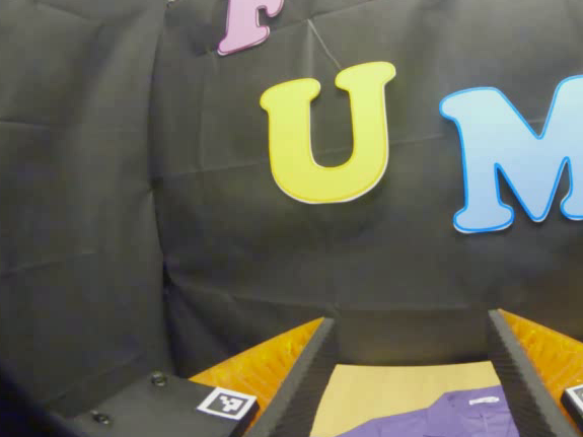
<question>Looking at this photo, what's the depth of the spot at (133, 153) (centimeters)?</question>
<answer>Approx. 44.4 cm</answer>
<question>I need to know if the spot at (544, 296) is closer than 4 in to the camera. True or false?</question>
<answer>False</answer>
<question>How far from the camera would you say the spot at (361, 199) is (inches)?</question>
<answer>Approx. 13.7 in</answer>
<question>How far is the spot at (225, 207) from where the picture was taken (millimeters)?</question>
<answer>Approx. 423 mm</answer>
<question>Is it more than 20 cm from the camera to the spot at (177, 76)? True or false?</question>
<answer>True</answer>
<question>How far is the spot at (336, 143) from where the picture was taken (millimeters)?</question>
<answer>Approx. 355 mm</answer>
